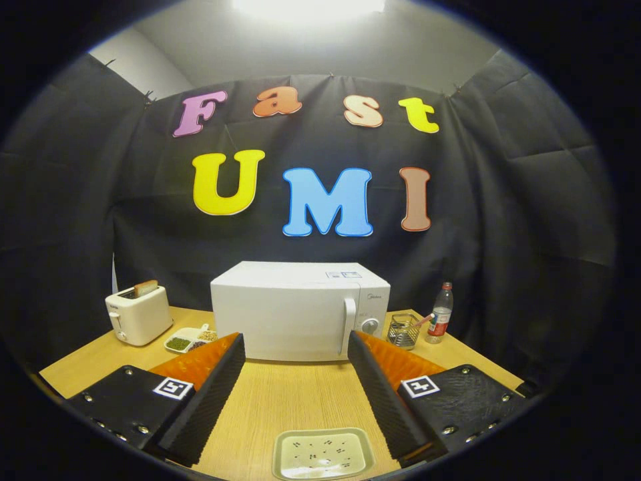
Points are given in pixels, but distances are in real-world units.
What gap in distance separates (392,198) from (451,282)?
476mm

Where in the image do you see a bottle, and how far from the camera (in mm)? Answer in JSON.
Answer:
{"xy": [441, 312], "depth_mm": 530}

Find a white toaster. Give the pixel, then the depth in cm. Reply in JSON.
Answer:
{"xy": [138, 314], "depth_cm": 39.2}

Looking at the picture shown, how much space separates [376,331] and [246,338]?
12.00 inches

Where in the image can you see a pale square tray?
(323, 454)

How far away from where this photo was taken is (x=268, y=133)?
80.4 centimetres

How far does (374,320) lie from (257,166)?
0.75 m

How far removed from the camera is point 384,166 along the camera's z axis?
826mm

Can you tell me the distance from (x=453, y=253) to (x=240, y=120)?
113.6cm

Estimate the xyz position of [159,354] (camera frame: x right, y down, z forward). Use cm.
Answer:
(-41.7, 34.4, 37.8)

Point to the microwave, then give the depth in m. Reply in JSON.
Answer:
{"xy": [300, 310], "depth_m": 0.442}

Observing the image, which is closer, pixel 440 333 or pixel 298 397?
pixel 298 397

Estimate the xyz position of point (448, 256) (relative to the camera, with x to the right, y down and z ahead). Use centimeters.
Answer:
(54.8, 7.3, 81.6)

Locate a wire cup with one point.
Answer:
(404,330)

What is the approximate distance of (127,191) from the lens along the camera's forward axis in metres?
0.68

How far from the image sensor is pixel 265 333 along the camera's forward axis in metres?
0.44

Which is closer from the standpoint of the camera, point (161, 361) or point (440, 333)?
point (161, 361)

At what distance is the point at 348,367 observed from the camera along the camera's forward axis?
0.45m

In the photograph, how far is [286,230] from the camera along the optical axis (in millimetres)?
820

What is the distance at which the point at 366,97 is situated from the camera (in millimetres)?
823

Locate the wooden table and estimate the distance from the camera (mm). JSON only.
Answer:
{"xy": [286, 394], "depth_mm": 333}

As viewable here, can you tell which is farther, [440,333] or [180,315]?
[180,315]

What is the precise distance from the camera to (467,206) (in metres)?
0.80
